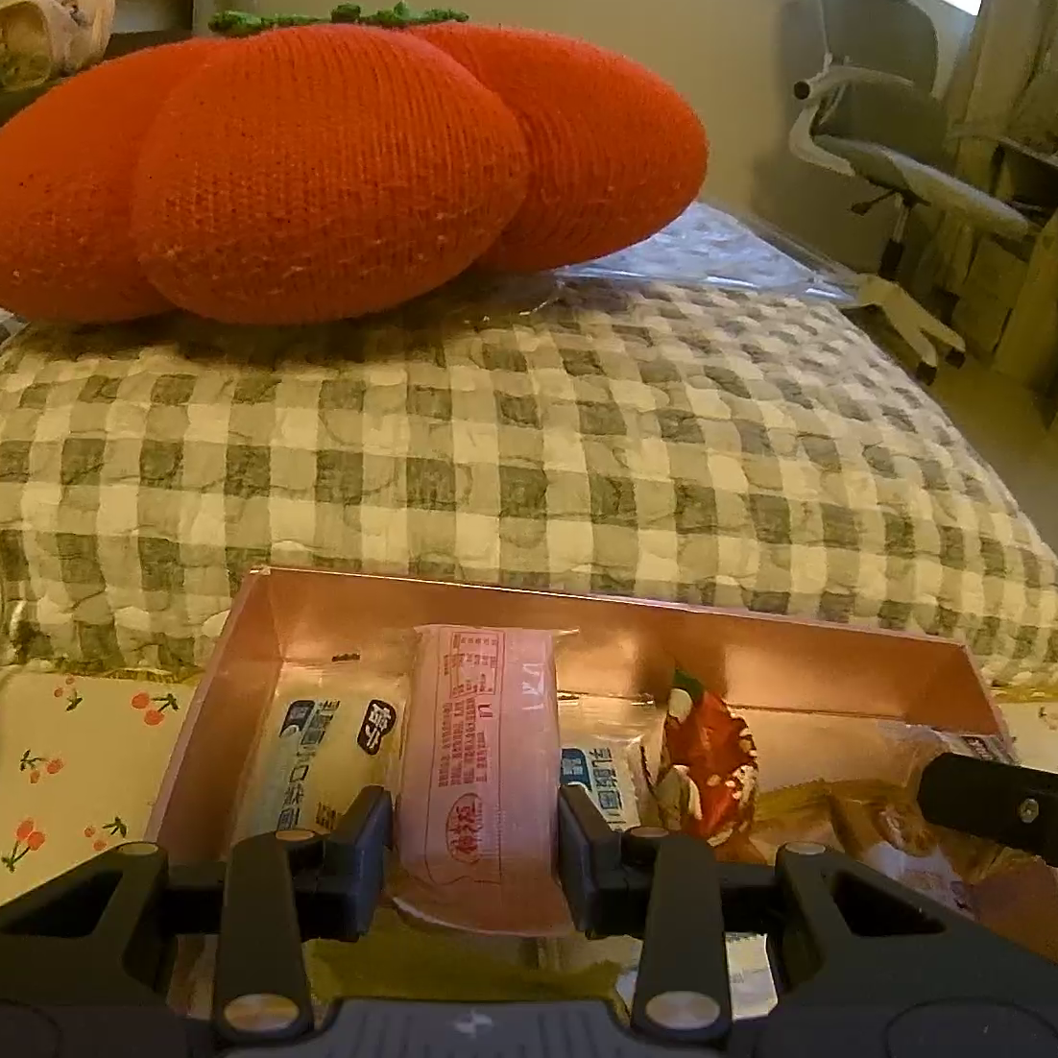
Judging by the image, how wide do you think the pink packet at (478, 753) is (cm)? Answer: Approximately 3.4 cm
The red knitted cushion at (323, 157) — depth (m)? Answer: Approximately 0.179 m
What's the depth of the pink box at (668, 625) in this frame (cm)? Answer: Approximately 21.9 cm
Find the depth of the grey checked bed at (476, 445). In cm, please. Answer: Approximately 23.6 cm
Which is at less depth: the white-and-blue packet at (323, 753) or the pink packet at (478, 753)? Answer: The pink packet
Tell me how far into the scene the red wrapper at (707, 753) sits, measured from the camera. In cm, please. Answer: Approximately 19.0 cm
